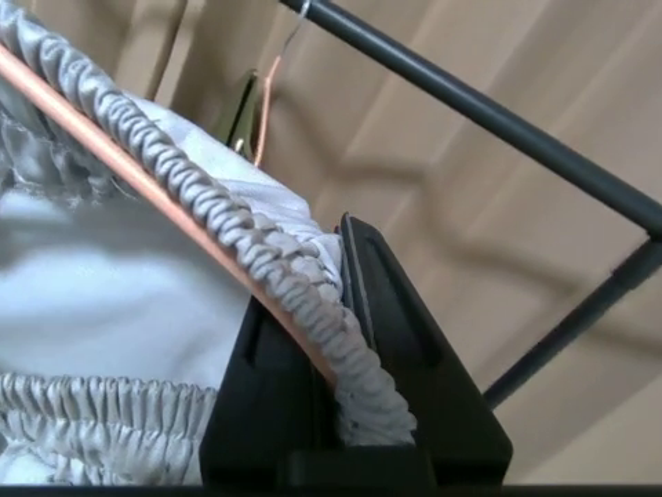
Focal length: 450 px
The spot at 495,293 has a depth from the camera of 68.1 centimetres.
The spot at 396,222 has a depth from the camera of 66.5 centimetres.
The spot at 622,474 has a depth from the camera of 79.3 centimetres.
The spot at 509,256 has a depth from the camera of 65.2 centimetres.
